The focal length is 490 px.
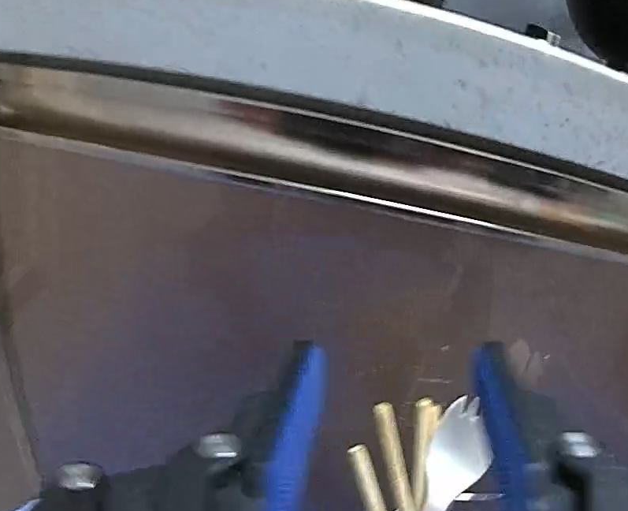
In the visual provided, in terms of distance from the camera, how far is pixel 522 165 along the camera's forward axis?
0.186 meters

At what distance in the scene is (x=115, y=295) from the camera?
226 mm

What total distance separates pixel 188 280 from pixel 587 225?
7.30 inches

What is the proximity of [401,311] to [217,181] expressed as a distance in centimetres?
10.0

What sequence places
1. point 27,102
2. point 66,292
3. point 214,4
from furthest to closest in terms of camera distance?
point 66,292, point 27,102, point 214,4

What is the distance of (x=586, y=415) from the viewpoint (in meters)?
0.243

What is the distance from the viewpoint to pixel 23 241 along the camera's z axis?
21.9 centimetres

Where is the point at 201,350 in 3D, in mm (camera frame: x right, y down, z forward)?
(-57, 47, 235)

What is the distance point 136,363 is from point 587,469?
8.89 inches

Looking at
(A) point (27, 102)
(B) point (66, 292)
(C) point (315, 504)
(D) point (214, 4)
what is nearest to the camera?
(D) point (214, 4)

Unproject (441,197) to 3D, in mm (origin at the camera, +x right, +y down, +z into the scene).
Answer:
(53, -24, 195)

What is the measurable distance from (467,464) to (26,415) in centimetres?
27.4

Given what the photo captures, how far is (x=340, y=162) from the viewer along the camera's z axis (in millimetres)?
192

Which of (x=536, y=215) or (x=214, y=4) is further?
(x=536, y=215)

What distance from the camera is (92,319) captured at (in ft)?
0.767

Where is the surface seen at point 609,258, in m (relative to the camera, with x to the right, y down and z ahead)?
(0.141, 0.003, 0.201)

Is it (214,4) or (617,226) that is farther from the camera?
(617,226)

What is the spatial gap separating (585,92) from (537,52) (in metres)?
0.027

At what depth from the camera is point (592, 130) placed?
6.77 inches

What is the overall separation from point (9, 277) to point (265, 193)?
0.158m

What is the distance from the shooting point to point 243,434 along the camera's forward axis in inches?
3.35

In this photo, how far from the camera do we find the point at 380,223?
20.2cm

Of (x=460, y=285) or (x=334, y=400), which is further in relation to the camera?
(x=334, y=400)
